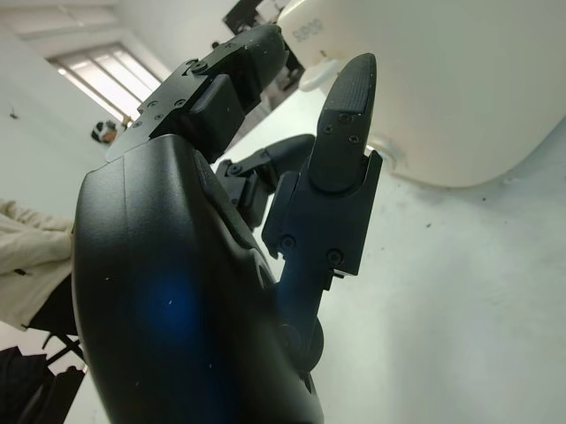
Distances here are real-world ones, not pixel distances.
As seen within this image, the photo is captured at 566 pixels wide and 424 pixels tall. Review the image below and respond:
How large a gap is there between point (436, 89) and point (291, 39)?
9.6cm

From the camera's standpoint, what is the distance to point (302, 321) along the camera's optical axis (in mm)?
72

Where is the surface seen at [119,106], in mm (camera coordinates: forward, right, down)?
(3621, -2160, -1366)

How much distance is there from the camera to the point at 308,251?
76mm

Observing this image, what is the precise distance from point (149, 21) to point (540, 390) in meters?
5.100

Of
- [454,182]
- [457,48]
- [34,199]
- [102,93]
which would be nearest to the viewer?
[457,48]

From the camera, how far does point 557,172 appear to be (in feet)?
0.487

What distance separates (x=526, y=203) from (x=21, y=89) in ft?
12.292

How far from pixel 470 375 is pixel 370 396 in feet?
0.176

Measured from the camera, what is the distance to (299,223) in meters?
0.078

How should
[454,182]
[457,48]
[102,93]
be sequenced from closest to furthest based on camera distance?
[457,48]
[454,182]
[102,93]

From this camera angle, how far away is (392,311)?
16.8 cm

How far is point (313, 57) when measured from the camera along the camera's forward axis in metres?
0.172

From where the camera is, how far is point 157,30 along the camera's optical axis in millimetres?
3914

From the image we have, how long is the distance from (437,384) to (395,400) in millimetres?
24

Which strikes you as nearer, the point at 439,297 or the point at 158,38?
the point at 439,297

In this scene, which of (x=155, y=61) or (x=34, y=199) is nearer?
(x=34, y=199)

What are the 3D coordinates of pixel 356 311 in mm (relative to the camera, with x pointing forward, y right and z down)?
(184, 57, 75)

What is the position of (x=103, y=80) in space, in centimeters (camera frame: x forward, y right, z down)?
(358.2, -237.5, -170.8)

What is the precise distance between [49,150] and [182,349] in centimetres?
336.8

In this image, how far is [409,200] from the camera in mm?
207

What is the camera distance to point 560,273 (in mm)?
122
